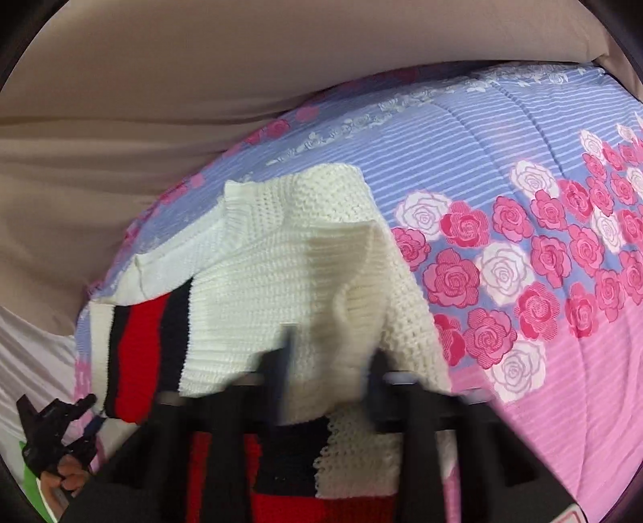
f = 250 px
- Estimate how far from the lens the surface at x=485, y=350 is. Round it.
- 9 cm
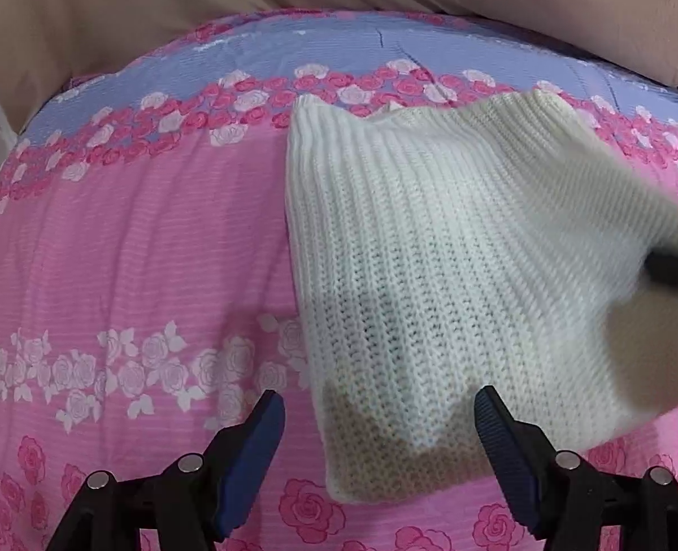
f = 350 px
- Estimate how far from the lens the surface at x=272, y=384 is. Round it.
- 19 cm
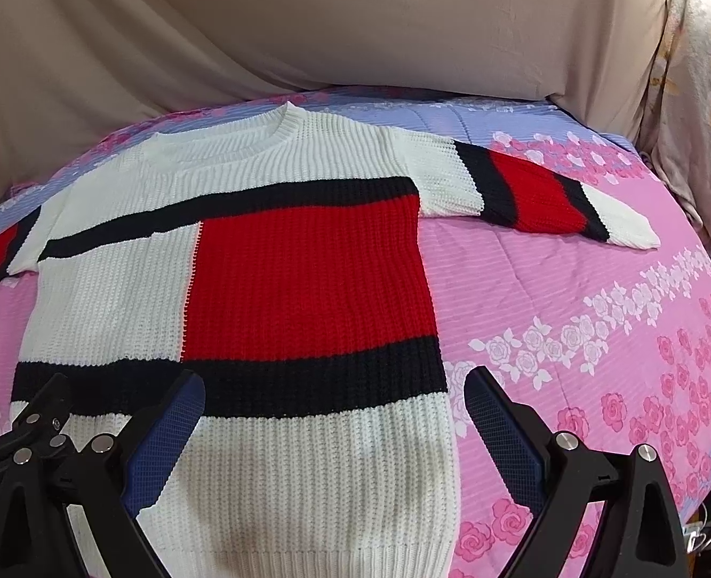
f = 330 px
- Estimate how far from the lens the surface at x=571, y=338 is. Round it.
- 25 cm
